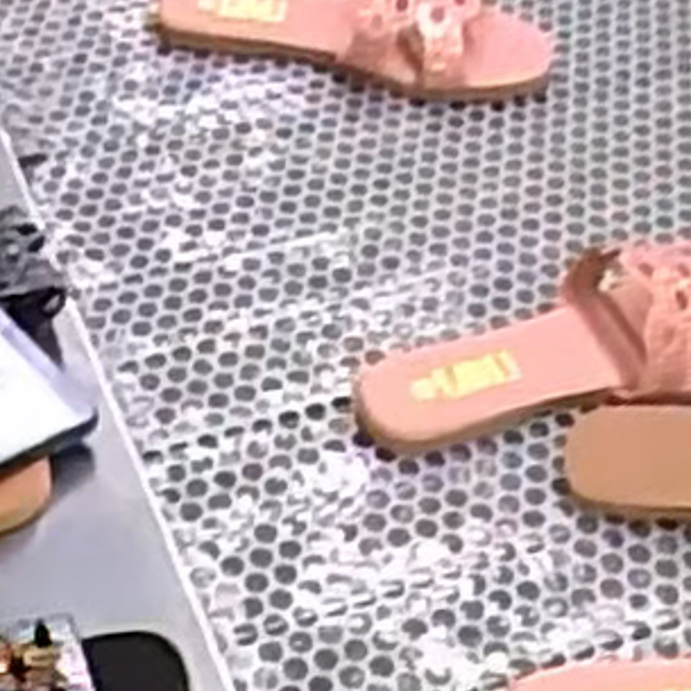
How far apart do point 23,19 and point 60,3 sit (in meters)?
0.029

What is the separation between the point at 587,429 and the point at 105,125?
1.308ft

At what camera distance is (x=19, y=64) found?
3.669 ft

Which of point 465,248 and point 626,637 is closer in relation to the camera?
point 626,637

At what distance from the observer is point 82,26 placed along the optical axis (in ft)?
3.733

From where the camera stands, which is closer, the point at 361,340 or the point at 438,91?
the point at 361,340

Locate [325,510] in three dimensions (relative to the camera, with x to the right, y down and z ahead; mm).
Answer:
(-11, 86, 850)

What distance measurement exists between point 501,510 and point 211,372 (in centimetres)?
18.3

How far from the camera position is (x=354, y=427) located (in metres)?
0.885

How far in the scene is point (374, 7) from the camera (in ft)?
3.473

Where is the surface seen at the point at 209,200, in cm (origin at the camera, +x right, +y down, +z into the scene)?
(-8.4, -9.0, 101.7)

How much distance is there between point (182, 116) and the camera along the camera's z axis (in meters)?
1.072

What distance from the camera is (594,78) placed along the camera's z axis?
1074 millimetres

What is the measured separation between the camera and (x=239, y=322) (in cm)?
94.0

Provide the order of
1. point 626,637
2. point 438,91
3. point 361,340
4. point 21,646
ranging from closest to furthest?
point 21,646, point 626,637, point 361,340, point 438,91

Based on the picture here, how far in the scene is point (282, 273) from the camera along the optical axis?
966 millimetres

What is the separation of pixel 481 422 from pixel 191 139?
0.302 metres

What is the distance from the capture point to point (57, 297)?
35.74 inches

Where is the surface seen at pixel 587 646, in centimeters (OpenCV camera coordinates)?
(11.6, 14.4, 79.0)

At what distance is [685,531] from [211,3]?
1.711ft

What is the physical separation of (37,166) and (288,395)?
0.259 m

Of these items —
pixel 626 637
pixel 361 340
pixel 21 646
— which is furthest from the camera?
pixel 361 340

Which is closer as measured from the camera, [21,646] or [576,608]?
[21,646]
